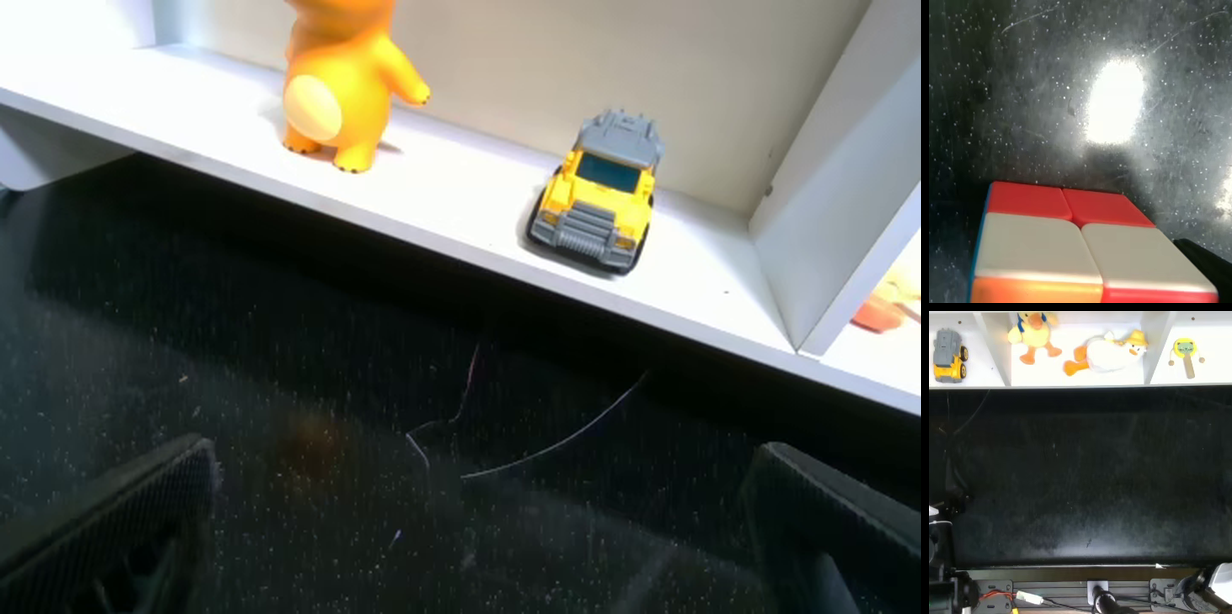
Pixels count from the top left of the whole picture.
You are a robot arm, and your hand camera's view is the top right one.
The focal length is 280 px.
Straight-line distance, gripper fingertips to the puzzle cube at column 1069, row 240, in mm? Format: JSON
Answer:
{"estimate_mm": 34}
